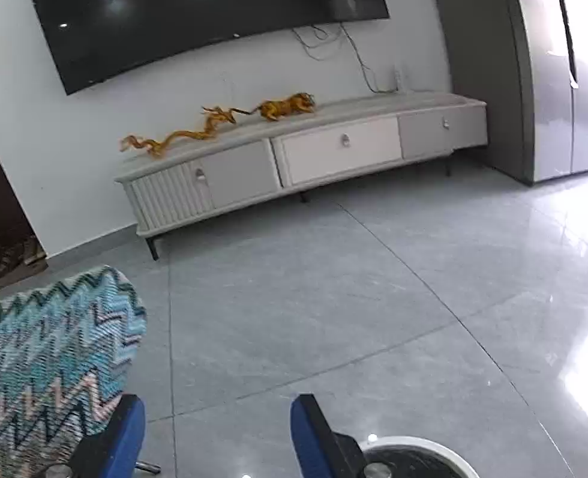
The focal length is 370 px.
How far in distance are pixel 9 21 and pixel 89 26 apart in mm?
443

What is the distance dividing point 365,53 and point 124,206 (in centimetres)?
143.9

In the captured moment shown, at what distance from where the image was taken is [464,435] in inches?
24.88

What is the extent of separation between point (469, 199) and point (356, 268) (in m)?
0.746

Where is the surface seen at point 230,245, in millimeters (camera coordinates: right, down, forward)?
(-260, 25, 1510)

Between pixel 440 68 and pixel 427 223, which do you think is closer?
pixel 427 223

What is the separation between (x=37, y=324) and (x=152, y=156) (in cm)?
119.3

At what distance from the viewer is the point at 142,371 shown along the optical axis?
0.933 m

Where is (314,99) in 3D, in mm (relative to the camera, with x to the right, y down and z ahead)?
(121, -683, 1727)

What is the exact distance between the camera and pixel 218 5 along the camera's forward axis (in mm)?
1370

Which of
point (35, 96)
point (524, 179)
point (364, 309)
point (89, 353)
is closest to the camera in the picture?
point (89, 353)

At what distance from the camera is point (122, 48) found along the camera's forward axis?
131.4 centimetres

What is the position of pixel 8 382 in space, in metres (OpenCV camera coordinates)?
(-0.323, 0.155, 0.304)

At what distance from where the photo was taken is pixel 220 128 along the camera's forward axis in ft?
5.151

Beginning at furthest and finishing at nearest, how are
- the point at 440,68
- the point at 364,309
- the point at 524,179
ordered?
the point at 440,68 → the point at 524,179 → the point at 364,309

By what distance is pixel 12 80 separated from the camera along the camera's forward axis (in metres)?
1.233

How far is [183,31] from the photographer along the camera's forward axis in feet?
4.510

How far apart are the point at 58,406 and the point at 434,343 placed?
2.802 ft

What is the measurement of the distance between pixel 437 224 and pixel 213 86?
3.640ft

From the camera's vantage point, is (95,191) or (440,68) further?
(440,68)

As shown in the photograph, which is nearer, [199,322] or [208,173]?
[199,322]

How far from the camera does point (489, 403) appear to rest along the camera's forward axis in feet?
2.249

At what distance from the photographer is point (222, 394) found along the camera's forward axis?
0.833 m
